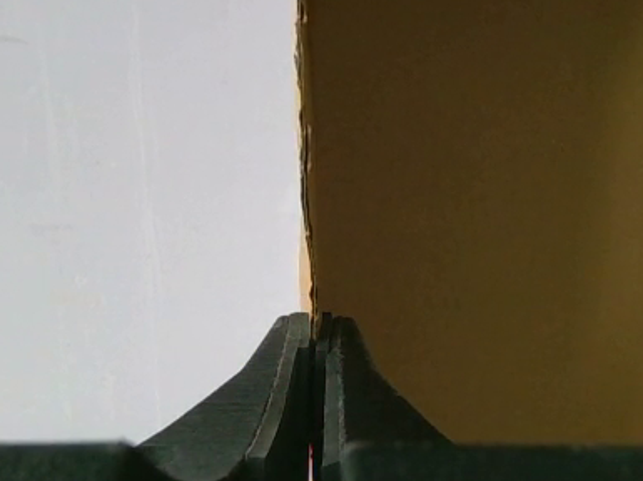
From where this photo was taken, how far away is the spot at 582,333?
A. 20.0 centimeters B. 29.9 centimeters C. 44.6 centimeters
A

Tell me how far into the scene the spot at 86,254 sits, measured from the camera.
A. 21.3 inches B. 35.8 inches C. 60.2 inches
A

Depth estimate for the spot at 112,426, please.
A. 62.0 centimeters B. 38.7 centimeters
A

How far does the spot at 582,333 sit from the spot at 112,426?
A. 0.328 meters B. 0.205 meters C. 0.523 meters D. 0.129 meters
C

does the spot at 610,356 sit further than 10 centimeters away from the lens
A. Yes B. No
A

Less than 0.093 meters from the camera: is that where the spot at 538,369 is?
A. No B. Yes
A

